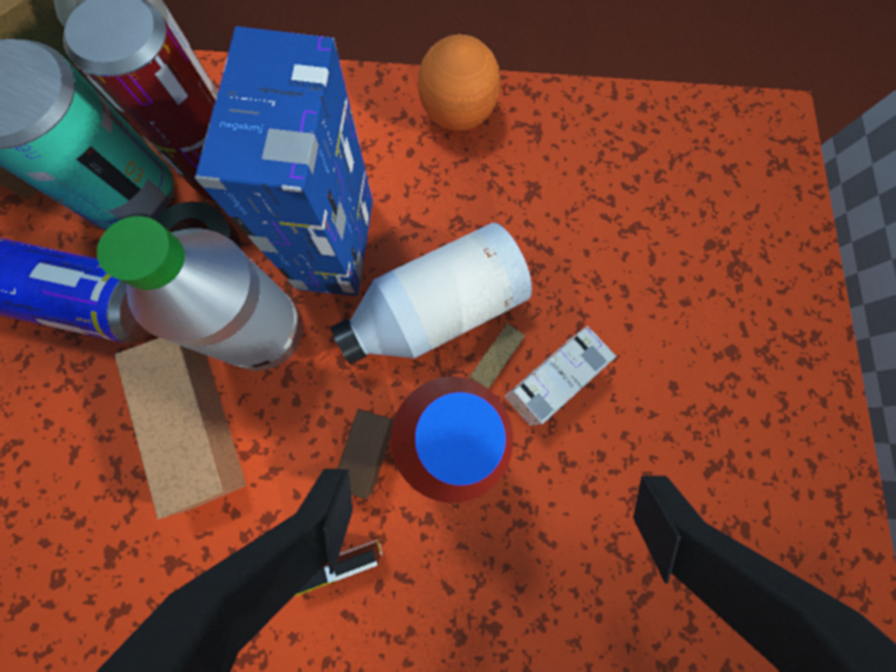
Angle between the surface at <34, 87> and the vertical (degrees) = 90
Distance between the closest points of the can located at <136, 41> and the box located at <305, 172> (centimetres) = 5.0
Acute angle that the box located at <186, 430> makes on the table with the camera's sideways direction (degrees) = 67
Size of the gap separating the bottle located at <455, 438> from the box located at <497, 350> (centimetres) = 1.9
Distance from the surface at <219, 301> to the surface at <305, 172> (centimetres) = 8.1
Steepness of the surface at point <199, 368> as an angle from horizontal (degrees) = 90
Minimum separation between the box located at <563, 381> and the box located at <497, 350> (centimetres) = 1.3
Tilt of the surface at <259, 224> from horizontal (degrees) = 90
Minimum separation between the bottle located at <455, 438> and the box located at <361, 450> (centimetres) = 0.9
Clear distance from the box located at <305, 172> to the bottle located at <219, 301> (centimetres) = 0.8
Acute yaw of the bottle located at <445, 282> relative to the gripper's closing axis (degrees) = 29
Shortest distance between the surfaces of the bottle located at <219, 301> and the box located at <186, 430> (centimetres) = 1.1
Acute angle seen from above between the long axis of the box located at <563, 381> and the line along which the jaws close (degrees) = 41
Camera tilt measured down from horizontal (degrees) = 77
